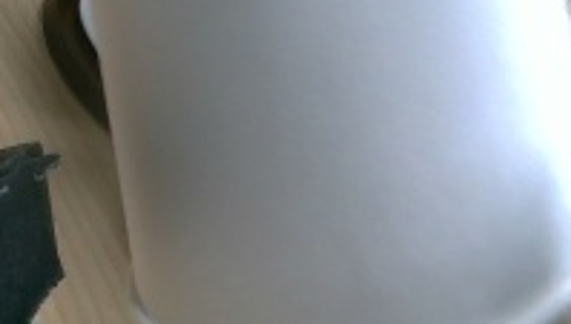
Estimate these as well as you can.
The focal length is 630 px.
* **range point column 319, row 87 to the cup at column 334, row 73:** 0.2 cm
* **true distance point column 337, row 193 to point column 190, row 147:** 1.9 cm
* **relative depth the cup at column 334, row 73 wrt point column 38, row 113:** -16.1 cm
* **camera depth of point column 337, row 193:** 7.3 cm
